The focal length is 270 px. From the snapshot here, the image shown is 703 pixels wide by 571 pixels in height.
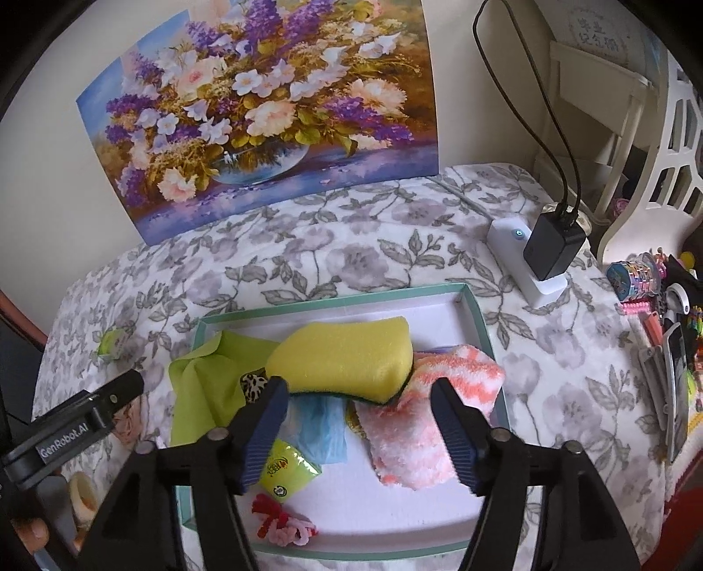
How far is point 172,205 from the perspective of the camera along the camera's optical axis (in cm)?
38.7

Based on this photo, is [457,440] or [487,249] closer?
[457,440]

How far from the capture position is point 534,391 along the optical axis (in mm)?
209

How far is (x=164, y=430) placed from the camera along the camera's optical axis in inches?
9.34

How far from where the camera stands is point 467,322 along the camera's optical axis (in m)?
0.25

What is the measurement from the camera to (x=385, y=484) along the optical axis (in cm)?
18.8

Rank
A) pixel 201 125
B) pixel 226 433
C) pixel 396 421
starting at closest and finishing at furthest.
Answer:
pixel 226 433
pixel 396 421
pixel 201 125

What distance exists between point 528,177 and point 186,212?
0.64 metres

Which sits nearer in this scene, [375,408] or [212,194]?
[375,408]

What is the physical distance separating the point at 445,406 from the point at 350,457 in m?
0.15

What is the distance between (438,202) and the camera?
35.9 centimetres

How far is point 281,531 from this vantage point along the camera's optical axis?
0.15 m

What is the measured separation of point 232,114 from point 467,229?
0.38 m

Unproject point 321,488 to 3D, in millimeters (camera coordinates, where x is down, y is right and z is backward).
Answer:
(154, -30, -194)

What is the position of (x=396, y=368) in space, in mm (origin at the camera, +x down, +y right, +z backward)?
(35, 24, -157)

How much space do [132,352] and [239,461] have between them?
389mm

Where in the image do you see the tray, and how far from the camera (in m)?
(476, 307), 0.232 m

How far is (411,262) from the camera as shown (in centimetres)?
30.8
